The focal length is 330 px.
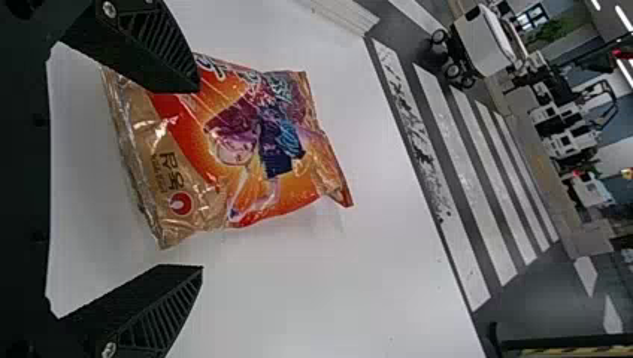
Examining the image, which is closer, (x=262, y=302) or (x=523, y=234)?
(x=262, y=302)

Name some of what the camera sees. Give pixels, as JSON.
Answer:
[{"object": "snack bag", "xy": [254, 149]}]

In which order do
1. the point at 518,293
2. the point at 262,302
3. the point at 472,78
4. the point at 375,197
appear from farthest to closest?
1. the point at 472,78
2. the point at 518,293
3. the point at 375,197
4. the point at 262,302

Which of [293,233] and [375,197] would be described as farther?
[375,197]

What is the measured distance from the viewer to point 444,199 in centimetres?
252.9

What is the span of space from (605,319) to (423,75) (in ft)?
17.07

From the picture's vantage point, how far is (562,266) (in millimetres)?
4533

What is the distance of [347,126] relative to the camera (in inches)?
18.51

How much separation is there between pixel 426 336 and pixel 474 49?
163.42 inches

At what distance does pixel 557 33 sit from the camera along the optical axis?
1117.8cm

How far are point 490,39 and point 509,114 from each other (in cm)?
262.7

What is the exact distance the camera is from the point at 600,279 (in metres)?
6.51

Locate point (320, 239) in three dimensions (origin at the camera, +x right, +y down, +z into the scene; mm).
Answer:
(-1, 66, 346)

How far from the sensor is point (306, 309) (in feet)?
0.98

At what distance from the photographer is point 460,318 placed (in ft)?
1.59

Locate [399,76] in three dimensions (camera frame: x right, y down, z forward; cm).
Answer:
(68.6, -89.2, 286.0)

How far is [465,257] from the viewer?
238.4 cm

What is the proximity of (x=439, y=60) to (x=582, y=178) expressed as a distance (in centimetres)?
566.1
